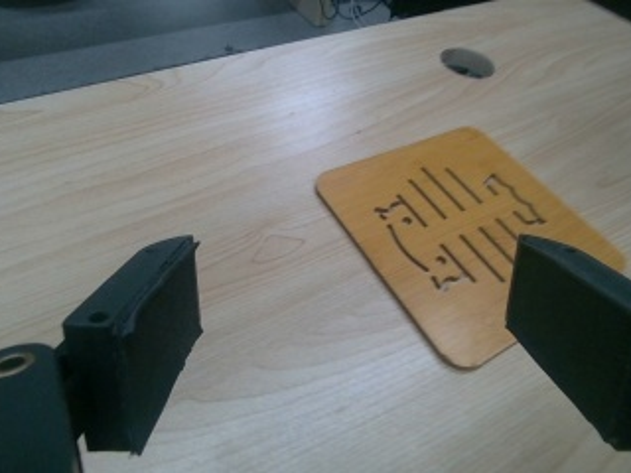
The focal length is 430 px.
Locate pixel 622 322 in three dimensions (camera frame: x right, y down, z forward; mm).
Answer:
(49, 14, 69)

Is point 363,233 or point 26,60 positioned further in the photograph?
point 26,60

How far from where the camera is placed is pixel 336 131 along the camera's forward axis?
299 mm

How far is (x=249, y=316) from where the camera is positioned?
0.205m

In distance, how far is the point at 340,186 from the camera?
0.262 metres

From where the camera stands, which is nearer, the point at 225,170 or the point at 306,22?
the point at 225,170

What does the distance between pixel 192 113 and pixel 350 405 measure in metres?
0.216

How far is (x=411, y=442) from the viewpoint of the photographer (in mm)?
179

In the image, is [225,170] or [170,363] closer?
[170,363]

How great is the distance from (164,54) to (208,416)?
1439 millimetres

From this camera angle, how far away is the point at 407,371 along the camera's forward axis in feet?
0.648

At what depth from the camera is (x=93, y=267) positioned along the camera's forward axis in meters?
0.212

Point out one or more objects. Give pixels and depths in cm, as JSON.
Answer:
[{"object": "coaster", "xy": [468, 231], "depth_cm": 25.1}]

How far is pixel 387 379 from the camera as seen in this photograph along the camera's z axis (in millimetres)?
194

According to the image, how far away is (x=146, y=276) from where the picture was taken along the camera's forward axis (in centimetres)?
7.7

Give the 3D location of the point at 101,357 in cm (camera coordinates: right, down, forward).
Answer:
(-3.2, 1.8, 6.4)

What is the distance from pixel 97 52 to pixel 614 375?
5.205 feet

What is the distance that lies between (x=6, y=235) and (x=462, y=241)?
0.804 feet
